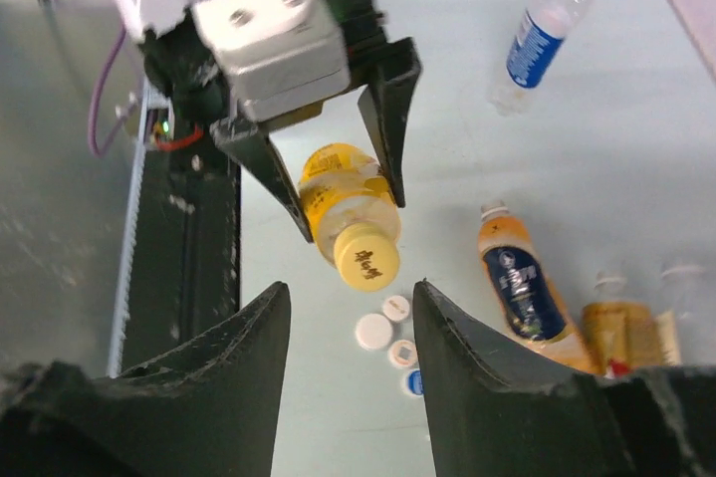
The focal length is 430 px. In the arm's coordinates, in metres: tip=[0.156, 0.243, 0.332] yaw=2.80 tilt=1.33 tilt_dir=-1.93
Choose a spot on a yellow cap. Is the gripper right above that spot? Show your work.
Yellow cap: pixel (367, 260)
Going straight down, the gripper lands at: (339, 390)
Gap right in the picture: about 0.010 m
Gap up in the picture: about 0.030 m
Picture right, in the arm's axes = (cos(yaw), sin(yaw)) = (cos(2.80), sin(2.80)) = (-0.942, 0.335)
Picture up, in the arm's axes = (-sin(yaw), cos(yaw)) = (-0.335, -0.942)
Move = gap right * picture right + gap up * picture up = 0.010 * (-0.942, 0.335) + 0.030 * (-0.335, -0.942) = (-0.019, -0.025) m
Target = tip + move = (0.156, 0.243) + (-0.019, -0.025) = (0.137, 0.218) m
Distance to move = sqrt((-0.019)^2 + (-0.025)^2) = 0.031 m
Lined up (within 0.02 m)? 0.031 >= 0.02, so no
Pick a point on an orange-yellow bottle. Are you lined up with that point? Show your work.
Orange-yellow bottle: pixel (543, 330)
Going straight down, the gripper lands at: (339, 390)
Gap right in the picture: about 0.200 m
Gap up in the picture: about 0.050 m
Picture right, in the arm's axes = (cos(yaw), sin(yaw)) = (cos(2.80), sin(2.80)) = (-0.942, 0.335)
Picture up, in the arm's axes = (-sin(yaw), cos(yaw)) = (-0.335, -0.942)
Move = gap right * picture right + gap up * picture up = 0.200 * (-0.942, 0.335) + 0.050 * (-0.335, -0.942) = (-0.205, 0.020) m
Target = tip + move = (0.156, 0.243) + (-0.205, 0.020) = (-0.049, 0.263) m
Distance to move = sqrt((-0.205)^2 + 0.020^2) = 0.206 m
Lined up (within 0.02 m)? 0.206 >= 0.02, so no
